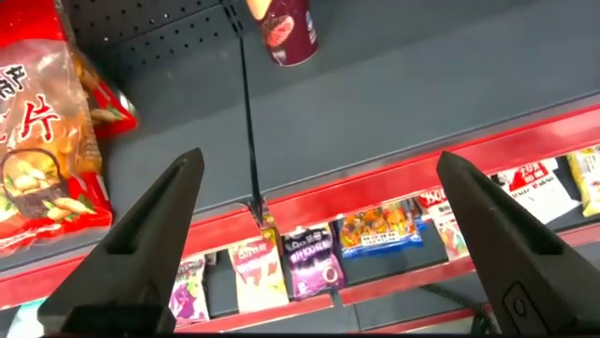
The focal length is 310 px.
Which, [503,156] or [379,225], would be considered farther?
[379,225]

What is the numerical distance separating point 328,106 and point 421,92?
9.2cm

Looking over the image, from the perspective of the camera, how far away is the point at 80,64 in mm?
379

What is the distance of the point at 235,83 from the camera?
398 mm

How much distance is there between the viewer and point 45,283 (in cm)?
33.5

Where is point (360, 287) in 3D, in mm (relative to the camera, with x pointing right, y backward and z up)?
(120, -609, -217)

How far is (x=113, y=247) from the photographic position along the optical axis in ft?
0.27

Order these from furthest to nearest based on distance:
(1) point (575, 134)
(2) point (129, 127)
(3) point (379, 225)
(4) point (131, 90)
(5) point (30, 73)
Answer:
(3) point (379, 225) > (4) point (131, 90) > (2) point (129, 127) > (5) point (30, 73) > (1) point (575, 134)

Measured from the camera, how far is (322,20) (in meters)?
0.42

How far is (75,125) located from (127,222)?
32.8 centimetres

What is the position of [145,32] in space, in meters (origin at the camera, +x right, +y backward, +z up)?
(-0.220, -0.440, 0.208)

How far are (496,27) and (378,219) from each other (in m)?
0.40

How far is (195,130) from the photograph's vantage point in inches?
14.56

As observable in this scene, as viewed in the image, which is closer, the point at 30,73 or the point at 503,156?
the point at 503,156

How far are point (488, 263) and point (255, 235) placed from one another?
236 millimetres

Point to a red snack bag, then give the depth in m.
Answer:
(47, 131), 0.319 m

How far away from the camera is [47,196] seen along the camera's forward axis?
0.31 meters

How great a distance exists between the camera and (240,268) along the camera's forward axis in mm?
667
